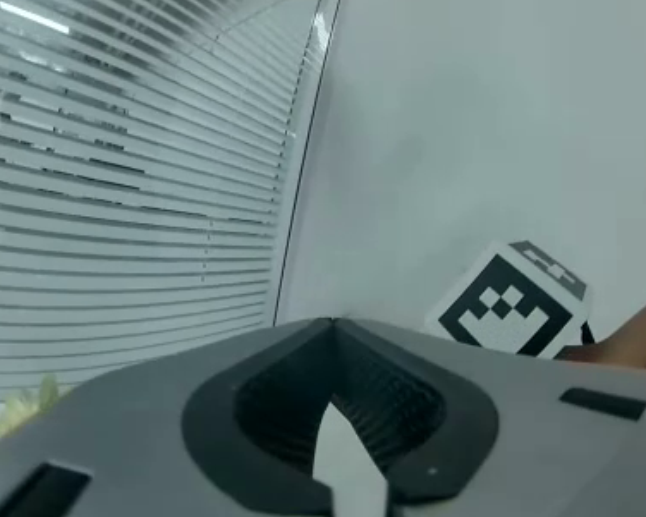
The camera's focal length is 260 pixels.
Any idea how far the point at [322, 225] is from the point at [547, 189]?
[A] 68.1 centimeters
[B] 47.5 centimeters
[B]
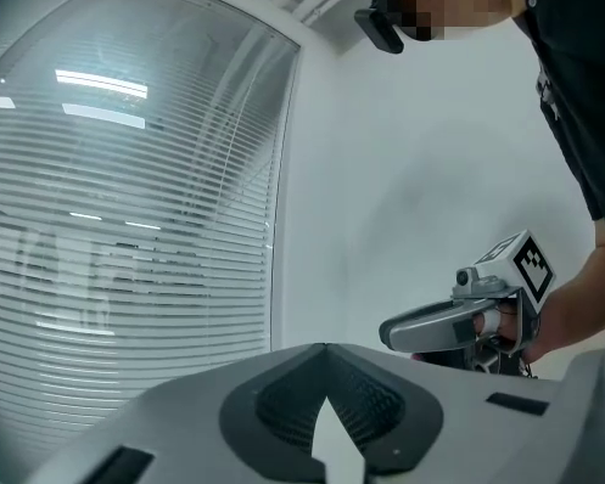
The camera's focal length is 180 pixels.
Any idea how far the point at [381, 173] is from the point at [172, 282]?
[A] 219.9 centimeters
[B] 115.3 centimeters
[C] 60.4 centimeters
[C]
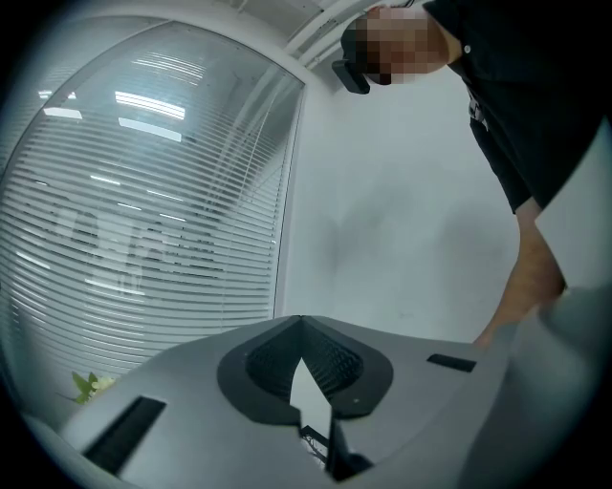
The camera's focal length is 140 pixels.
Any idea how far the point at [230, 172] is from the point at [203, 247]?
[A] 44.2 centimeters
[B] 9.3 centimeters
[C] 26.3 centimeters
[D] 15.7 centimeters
[C]
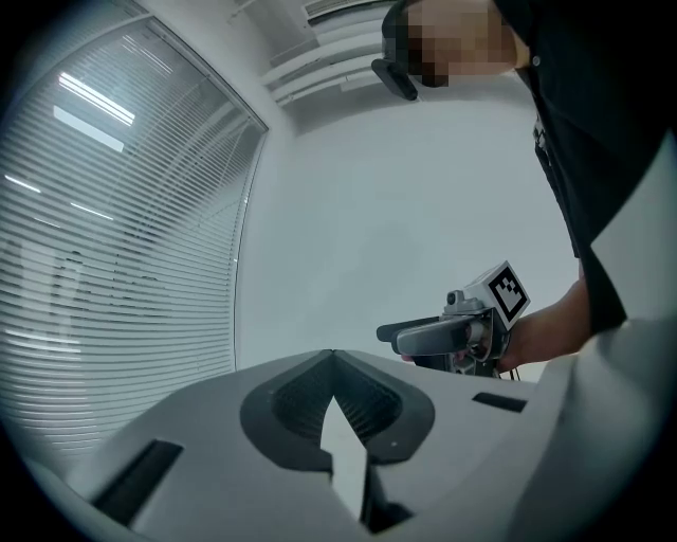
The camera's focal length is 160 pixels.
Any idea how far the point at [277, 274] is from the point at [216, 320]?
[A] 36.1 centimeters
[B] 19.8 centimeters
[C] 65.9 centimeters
[A]
